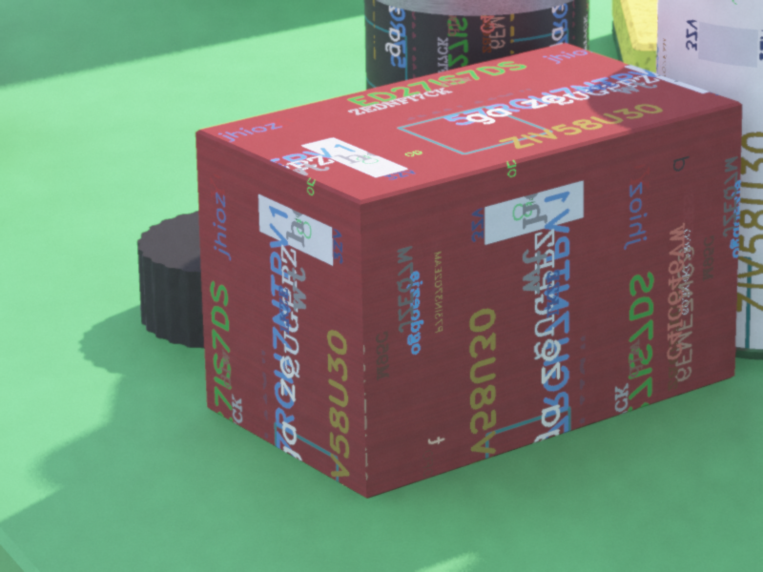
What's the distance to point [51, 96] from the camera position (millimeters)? I'd say 1044 millimeters.
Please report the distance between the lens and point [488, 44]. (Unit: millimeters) Around 816 millimeters.
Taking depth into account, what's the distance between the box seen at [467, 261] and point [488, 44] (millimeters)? Around 116 millimeters, point to point.
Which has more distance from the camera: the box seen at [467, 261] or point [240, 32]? That's point [240, 32].
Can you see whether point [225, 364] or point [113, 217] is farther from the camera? Point [113, 217] is further.
